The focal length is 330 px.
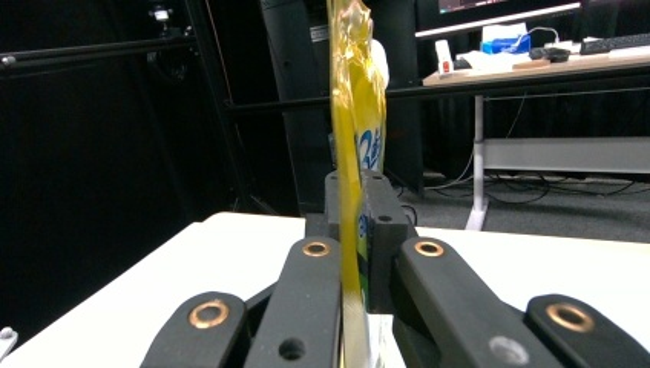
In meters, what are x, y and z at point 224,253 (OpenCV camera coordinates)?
(-0.157, 0.111, 0.525)

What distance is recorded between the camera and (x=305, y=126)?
159.0 cm

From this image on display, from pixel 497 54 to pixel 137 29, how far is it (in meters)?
1.277

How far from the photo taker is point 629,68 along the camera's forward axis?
819 millimetres

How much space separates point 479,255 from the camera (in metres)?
0.417

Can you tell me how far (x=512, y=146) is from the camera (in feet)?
5.060

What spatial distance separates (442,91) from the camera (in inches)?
39.91

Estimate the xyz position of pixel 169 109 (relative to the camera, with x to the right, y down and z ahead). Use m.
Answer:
(-0.605, -0.289, 1.298)

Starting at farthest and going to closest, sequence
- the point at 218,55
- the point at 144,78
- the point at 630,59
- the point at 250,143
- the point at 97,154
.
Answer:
the point at 250,143 → the point at 218,55 → the point at 144,78 → the point at 97,154 → the point at 630,59

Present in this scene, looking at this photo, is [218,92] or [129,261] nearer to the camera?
[129,261]

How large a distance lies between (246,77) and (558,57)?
1.159 m

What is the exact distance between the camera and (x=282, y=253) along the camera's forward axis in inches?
19.51

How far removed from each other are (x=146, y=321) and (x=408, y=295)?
44.6cm

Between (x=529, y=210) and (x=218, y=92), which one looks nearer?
(x=218, y=92)

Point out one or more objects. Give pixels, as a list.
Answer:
- pouch (354,121)

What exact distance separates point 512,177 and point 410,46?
101.6 cm

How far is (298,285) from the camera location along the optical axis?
0.203 ft

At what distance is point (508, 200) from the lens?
175.5 cm
